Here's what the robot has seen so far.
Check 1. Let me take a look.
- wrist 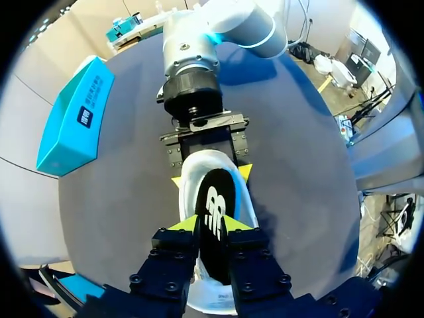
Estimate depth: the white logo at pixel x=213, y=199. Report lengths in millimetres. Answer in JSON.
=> {"estimate_mm": 129}
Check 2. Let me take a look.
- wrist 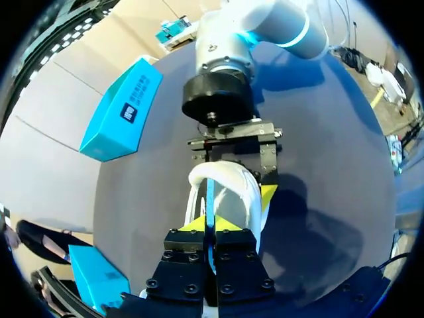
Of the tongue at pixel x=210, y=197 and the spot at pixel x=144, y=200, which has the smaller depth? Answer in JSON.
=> {"estimate": "tongue at pixel x=210, y=197"}
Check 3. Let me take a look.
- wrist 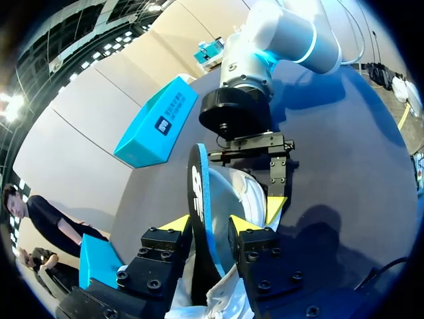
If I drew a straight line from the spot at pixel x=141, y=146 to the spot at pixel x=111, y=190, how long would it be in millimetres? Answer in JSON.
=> {"estimate_mm": 1236}
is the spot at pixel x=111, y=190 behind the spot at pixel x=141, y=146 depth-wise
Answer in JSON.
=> {"estimate": true}
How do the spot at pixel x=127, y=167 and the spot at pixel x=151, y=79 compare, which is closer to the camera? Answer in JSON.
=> {"estimate": "spot at pixel x=127, y=167"}
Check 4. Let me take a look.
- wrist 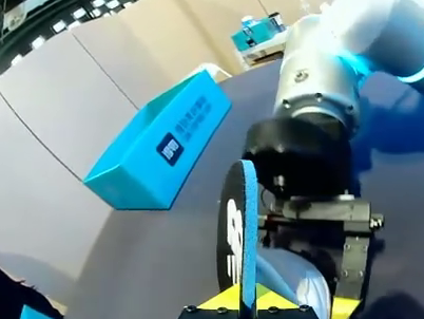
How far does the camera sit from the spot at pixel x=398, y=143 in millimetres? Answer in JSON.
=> {"estimate_mm": 229}
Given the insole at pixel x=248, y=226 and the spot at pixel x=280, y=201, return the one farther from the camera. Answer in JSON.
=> {"estimate": "spot at pixel x=280, y=201"}
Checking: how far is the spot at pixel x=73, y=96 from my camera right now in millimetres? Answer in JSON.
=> {"estimate_mm": 1423}
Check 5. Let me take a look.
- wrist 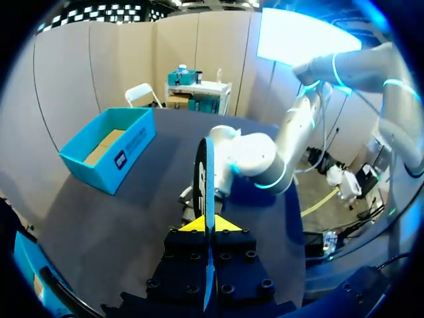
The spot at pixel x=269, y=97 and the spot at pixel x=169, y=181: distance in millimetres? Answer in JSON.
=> {"estimate_mm": 1877}
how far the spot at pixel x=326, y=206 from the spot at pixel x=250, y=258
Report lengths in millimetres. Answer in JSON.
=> {"estimate_mm": 1950}
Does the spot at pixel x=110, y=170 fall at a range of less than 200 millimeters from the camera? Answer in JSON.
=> {"estimate": false}
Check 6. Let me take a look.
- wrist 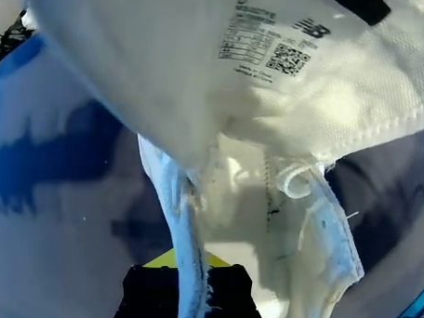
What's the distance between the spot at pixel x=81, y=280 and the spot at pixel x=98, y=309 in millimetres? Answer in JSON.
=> {"estimate_mm": 42}
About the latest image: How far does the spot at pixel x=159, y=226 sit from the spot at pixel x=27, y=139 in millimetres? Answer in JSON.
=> {"estimate_mm": 203}
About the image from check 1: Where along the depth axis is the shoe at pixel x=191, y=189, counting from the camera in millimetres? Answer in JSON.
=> {"estimate_mm": 153}
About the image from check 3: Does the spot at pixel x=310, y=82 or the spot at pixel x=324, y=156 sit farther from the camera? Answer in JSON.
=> {"estimate": "spot at pixel x=310, y=82"}
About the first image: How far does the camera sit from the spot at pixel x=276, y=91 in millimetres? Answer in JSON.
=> {"estimate_mm": 278}
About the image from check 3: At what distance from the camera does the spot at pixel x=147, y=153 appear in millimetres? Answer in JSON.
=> {"estimate_mm": 430}
